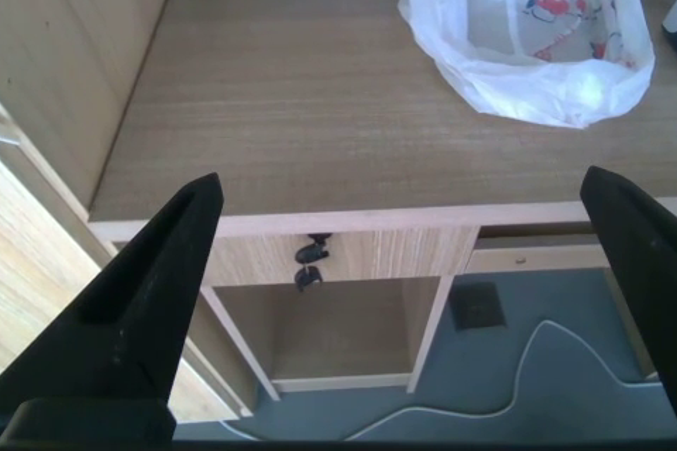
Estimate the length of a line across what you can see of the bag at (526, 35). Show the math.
Physical size ~ 21.9 cm
Opposite edges: (413, 35), (649, 35)
Size in pixels = 649 - 413 = 236 px
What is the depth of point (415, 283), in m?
0.752
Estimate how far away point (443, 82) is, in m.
0.451
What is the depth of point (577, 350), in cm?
102.1
